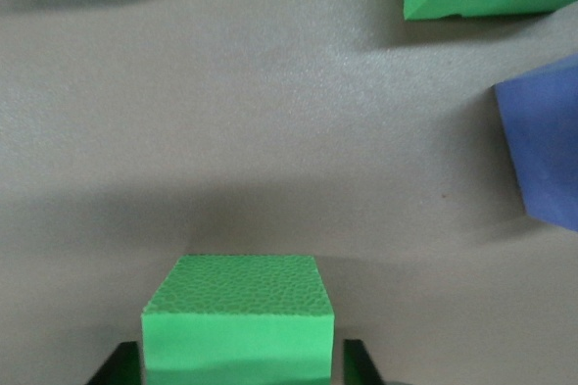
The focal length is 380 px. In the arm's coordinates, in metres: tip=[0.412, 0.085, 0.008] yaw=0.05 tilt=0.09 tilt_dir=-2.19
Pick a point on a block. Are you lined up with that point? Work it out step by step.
Block: at (236, 349)
Going straight down, the gripper lands at: (241, 351)
Offset right in the picture ≈ 0.003 m
Offset up in the picture ≈ 0.027 m
Picture right, in the arm's axes = (cos(yaw), sin(yaw)) = (cos(0.05), sin(0.05)) = (0.999, 0.050)
Picture up, in the arm's axes = (-sin(yaw), cos(yaw)) = (-0.050, 0.999)
Move = offset right × picture right + offset up × picture up = 0.003 × (0.999, 0.050) + 0.027 × (-0.050, 0.999) = (0.002, 0.027) m
Target = tip + move = (0.412, 0.085) + (0.002, 0.027) = (0.414, 0.112) m
Distance to move = √(0.002² + 0.027²) = 0.027 m
Lined up (within 0.02 m)? 0.027 ≥ 0.02, so no
